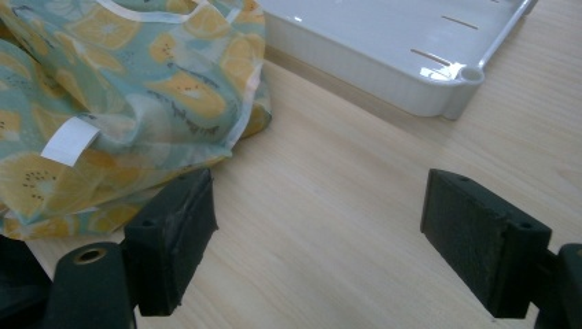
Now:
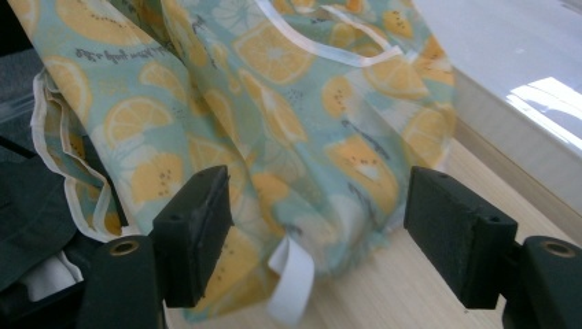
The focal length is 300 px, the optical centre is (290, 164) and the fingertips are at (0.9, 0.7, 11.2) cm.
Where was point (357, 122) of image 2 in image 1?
[186, 65]
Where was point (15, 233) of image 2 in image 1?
out of view
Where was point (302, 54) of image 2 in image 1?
[131, 23]
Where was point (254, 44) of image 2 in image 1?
[89, 25]
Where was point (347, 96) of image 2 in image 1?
[173, 47]
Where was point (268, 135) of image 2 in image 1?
[104, 87]
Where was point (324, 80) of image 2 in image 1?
[152, 39]
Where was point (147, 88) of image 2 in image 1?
out of view
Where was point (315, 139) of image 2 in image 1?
[142, 79]
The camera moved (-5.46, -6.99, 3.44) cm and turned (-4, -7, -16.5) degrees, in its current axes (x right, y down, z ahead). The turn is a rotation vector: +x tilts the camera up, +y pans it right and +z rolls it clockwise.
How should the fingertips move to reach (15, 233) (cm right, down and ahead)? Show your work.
Match in image 1: out of view, so can't triangulate
Depth by eye ≈ 23.2 cm
Right of the camera ≈ -21.5 cm
Down from the camera ≈ 5.4 cm
Offset = (right, down, depth) − fingertips = (-21.5, 5.4, 23.2) − (0.9, 0.7, 11.2) = (-22.4, 4.7, 12.0) cm
If I closed now, would that point be between the fingertips? no
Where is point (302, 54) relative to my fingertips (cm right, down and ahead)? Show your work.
Match in image 1: (131, 23)
Lens distortion: small
With the camera's turn undone = (131, 23) rotated by (4, 7, 16.5) degrees = (218, -30)
Parallax in x = 218 − 302 = -84 px
Pixels from centre = 218 − 290 = -72 px
Depth = (focal length × move right − pixels from centre × move ahead) ÷ parallax = (300 × (-5.46) − (-72) × 3.44) ÷ (-84) = (-1638 − (-247.68)) ÷ (-84) = -1390.32 ÷ (-84) = 16.6 cm
Right of the camera = (x − centre x) × depth ÷ focal length = (302 − 290) × 16.6 ÷ 300 = 0.7 cm
Down from the camera = (y − centre y) × depth ÷ focal length = (54 − 164) × 16.6 ÷ 300 = -6.1 cm
Offset = (right, down, depth) − fingertips = (0.7, -6.1, 16.6) − (0.9, 0.7, 11.2) = (-0.2, -6.8, 5.4) cm
If I closed now, would that point be between the fingertips? no
